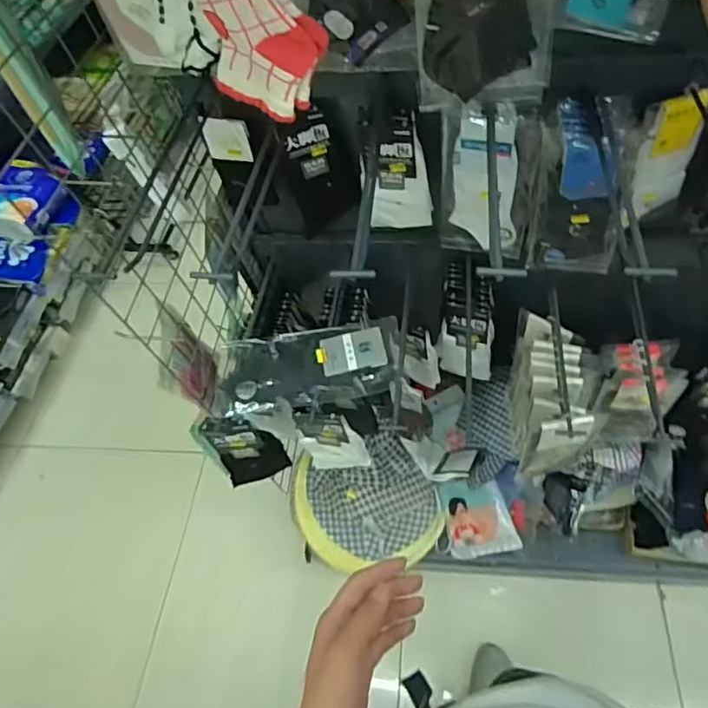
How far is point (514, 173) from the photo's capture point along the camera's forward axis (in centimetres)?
66.1

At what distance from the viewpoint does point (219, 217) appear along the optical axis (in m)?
0.884

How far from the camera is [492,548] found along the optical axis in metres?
1.338

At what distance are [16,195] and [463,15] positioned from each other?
76.57 inches

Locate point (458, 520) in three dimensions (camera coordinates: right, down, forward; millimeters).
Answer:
(259, 370, 1381)

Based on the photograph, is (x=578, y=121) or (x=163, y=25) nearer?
(x=163, y=25)

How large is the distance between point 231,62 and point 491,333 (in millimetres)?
643

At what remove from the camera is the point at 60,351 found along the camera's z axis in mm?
2103

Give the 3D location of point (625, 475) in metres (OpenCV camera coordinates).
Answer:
(0.582, 0.241, 1.183)

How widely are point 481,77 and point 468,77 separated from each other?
0.013m

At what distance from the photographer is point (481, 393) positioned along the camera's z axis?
1138mm

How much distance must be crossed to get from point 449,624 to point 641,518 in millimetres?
654

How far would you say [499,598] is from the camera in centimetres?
163.8

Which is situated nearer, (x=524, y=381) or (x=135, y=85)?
(x=135, y=85)

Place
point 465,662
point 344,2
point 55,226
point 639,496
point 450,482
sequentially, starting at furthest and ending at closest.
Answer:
point 55,226
point 465,662
point 450,482
point 639,496
point 344,2

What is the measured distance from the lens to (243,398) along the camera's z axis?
79.0 cm

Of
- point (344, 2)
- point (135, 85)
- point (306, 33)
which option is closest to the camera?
point (306, 33)

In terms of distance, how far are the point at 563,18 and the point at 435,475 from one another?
105.0cm

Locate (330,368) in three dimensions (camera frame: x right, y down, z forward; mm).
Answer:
(-29, 10, 817)

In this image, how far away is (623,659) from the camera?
4.798ft

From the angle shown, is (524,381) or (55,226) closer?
(524,381)

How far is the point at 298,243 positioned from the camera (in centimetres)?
98.5

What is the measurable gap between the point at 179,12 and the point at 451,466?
1.098 m
